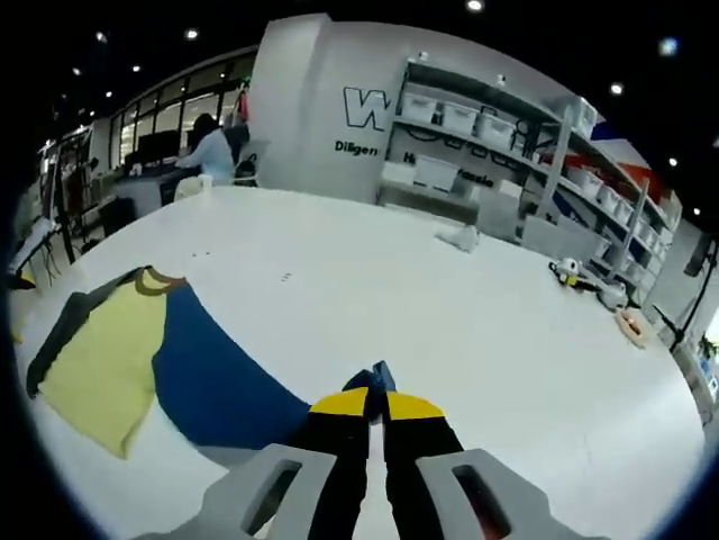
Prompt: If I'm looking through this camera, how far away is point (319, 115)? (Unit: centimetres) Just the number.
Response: 203.8

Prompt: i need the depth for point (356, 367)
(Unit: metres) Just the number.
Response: 0.271

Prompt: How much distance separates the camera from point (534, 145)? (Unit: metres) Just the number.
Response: 1.864

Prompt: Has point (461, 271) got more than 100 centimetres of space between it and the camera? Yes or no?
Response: no

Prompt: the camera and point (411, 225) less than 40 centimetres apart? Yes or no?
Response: no

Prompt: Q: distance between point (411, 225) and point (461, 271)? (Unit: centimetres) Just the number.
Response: 28.4

